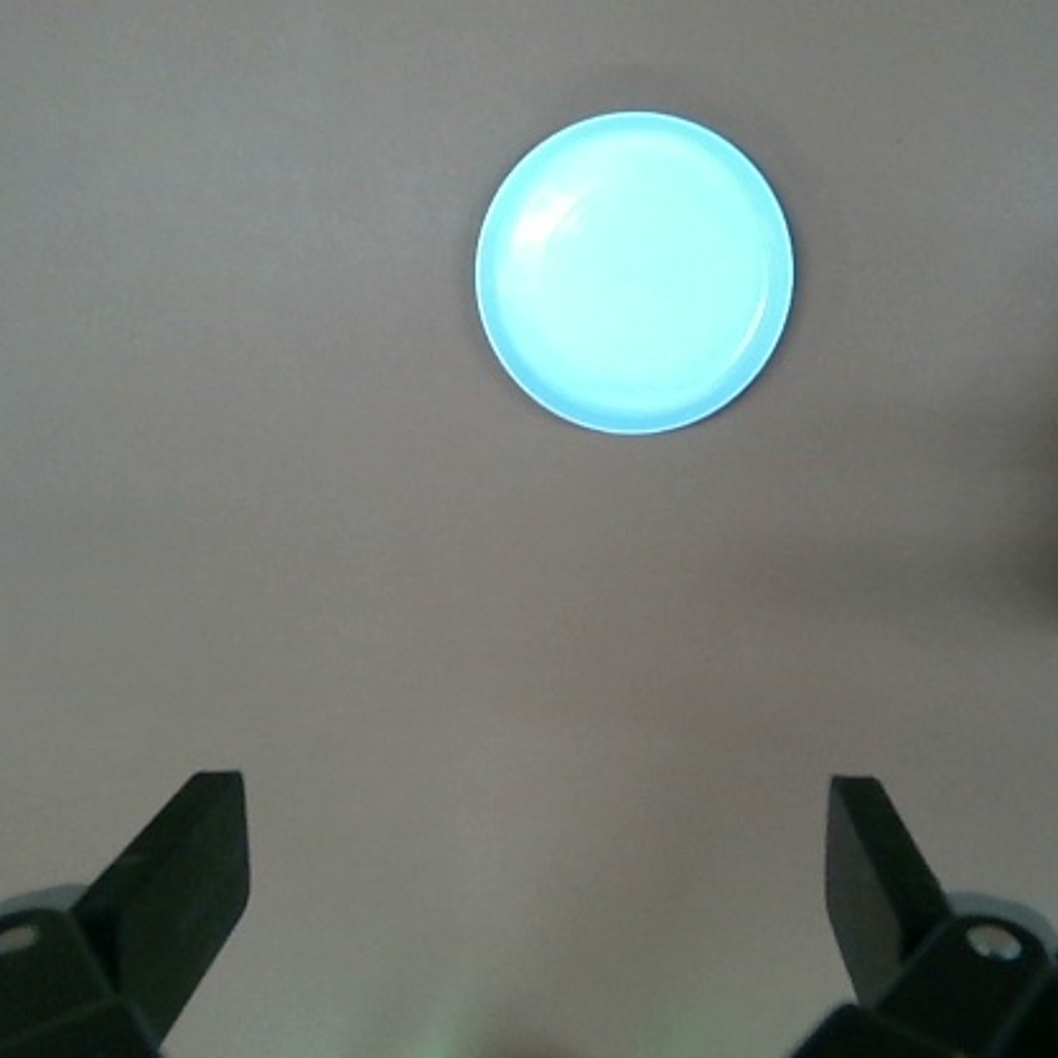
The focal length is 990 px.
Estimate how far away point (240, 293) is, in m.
0.61
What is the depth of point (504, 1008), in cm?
68.8
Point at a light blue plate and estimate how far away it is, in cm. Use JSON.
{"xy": [637, 275], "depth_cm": 59.1}
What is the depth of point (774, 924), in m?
0.66
